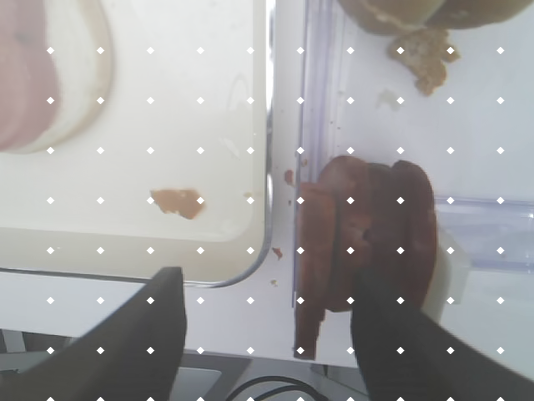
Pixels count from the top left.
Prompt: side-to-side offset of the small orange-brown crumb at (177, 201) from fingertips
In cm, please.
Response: 4.4 cm left

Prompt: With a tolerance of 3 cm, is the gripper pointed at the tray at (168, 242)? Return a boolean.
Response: False

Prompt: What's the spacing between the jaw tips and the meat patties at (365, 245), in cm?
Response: About 3.8 cm

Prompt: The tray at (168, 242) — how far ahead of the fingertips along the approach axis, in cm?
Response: About 8.2 cm

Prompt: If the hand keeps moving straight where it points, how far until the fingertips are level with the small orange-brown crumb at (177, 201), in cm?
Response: About 8.4 cm

